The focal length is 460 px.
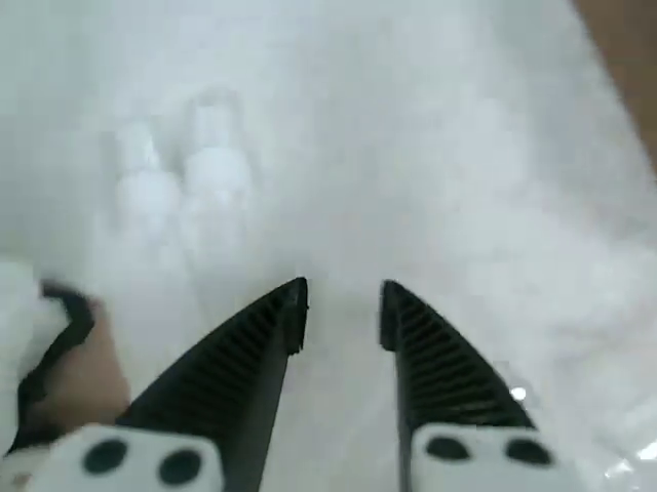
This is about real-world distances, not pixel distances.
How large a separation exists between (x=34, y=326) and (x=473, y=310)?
141 millimetres

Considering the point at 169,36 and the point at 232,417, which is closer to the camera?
the point at 232,417

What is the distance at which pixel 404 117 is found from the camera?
0.579 feet

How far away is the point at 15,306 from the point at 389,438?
12.2 centimetres

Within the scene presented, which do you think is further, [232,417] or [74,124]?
[74,124]

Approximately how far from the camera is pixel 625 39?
176 millimetres

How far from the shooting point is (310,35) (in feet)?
0.625

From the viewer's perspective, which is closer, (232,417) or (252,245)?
(232,417)

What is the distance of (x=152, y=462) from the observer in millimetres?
71

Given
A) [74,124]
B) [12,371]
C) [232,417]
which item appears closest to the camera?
[232,417]

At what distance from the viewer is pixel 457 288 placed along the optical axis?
0.515 ft

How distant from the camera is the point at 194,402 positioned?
8.9 centimetres

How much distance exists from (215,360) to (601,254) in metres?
0.130

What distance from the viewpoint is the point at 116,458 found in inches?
2.82

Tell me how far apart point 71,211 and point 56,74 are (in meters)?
0.064

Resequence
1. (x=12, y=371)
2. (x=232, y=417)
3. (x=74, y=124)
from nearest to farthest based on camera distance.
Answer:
1. (x=232, y=417)
2. (x=12, y=371)
3. (x=74, y=124)

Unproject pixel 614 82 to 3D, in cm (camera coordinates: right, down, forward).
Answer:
(10.3, -6.1, 17.3)

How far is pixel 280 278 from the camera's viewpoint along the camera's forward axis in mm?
162

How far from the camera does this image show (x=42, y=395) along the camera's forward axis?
15.9 cm

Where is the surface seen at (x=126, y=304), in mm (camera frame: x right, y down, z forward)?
(-75, 21, 166)

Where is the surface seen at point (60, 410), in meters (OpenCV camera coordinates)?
(-0.097, 0.057, 0.161)

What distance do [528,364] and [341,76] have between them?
12.6 cm

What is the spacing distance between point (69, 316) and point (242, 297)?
0.059 metres
